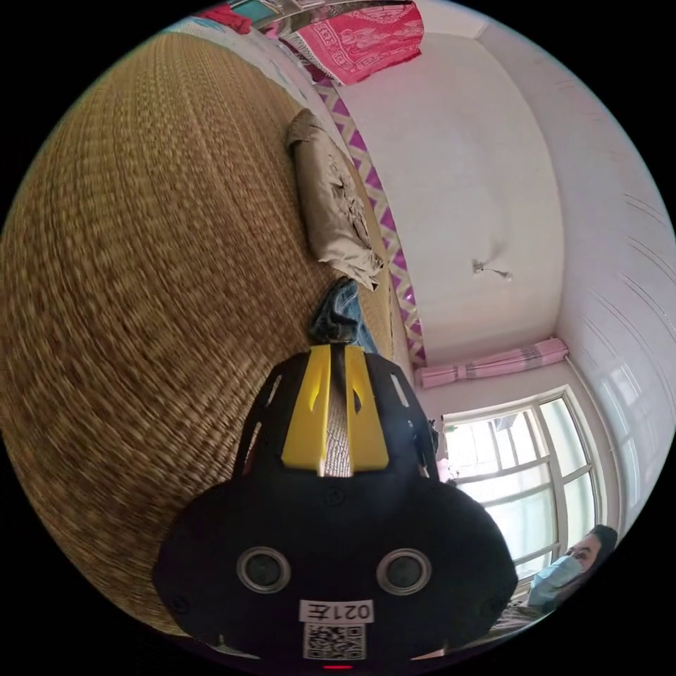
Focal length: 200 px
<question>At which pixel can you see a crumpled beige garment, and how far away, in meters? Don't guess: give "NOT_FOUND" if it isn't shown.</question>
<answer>(331, 204), 0.29 meters</answer>
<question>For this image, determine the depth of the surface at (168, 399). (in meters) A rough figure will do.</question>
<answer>0.09 meters</answer>
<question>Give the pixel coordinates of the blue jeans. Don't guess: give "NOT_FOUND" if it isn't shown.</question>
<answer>(340, 318)</answer>
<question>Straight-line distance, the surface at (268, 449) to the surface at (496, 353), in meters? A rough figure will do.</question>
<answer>3.56 meters</answer>
